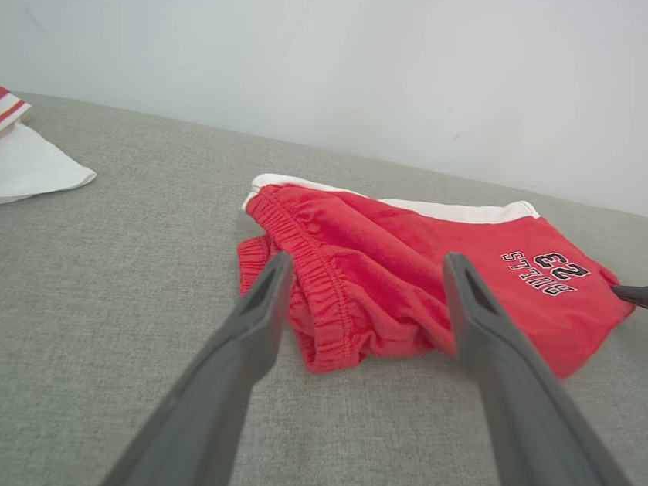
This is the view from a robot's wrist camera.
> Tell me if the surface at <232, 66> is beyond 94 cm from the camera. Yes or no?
no
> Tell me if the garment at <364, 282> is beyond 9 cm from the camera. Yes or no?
yes
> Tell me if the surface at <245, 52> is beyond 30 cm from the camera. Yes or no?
yes
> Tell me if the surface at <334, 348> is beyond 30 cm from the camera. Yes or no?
no
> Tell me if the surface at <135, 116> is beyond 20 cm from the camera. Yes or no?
yes
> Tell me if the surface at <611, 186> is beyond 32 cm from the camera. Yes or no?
yes
